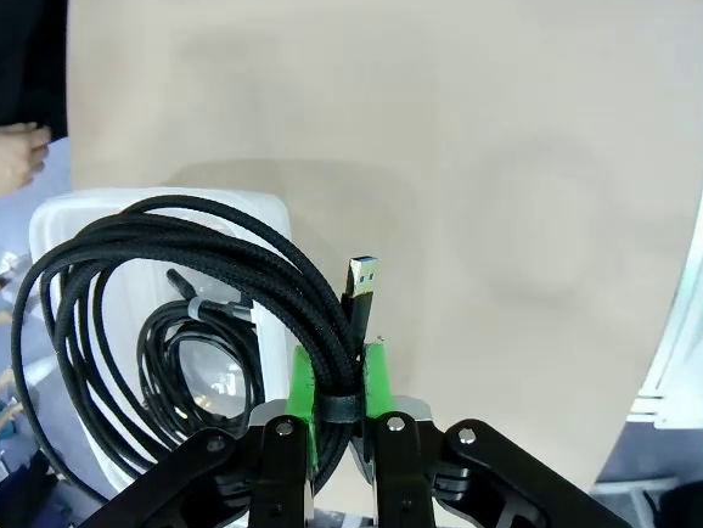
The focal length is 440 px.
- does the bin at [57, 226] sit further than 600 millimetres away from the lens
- Nope
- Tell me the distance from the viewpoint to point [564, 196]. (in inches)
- 12.5 inches
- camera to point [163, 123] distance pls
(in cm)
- 35.7 centimetres
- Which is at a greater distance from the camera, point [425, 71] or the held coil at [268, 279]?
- Point [425, 71]
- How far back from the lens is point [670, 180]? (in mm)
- 293 millimetres
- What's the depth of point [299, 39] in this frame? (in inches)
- 12.3 inches
